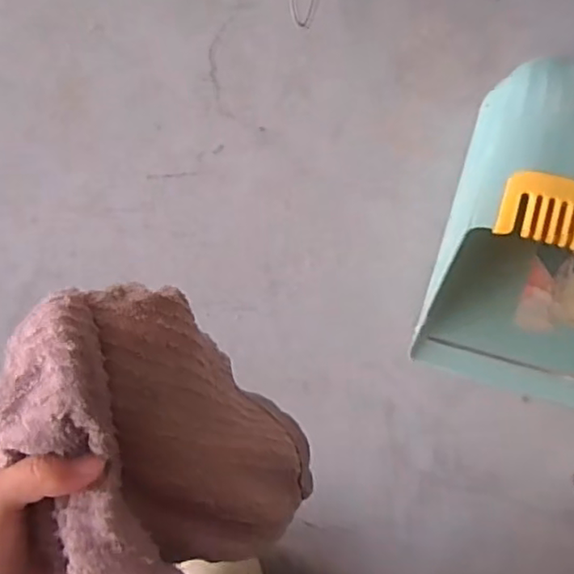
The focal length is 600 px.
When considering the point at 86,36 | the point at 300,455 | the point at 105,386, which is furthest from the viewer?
the point at 86,36

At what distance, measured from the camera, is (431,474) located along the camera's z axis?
0.53 metres

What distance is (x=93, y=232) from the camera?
1.690 feet

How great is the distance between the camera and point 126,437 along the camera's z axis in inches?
10.87

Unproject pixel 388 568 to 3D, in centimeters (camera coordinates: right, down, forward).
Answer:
(7.8, 22.9, 53.2)

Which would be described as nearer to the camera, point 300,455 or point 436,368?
point 300,455

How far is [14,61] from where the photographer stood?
0.50m

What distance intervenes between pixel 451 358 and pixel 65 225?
0.35 metres

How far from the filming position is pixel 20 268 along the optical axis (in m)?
0.51

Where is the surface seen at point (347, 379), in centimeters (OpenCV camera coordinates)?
(4.7, 7.6, 52.6)

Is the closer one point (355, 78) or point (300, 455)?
point (300, 455)

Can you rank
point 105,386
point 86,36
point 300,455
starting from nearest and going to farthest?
1. point 105,386
2. point 300,455
3. point 86,36

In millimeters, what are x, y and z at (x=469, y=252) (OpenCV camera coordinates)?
(144, -30, 517)

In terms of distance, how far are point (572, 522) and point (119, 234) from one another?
1.423 feet

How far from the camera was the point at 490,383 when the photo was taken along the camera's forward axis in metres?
0.53

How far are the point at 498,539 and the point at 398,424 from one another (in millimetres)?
117

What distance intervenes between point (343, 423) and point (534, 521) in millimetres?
164

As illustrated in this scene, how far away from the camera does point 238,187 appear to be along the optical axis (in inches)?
20.55

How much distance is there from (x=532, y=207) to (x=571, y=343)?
141 mm

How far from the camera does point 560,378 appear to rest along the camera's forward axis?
0.53 metres

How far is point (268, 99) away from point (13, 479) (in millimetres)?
386

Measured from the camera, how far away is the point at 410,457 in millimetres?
530

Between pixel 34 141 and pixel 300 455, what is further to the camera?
pixel 34 141
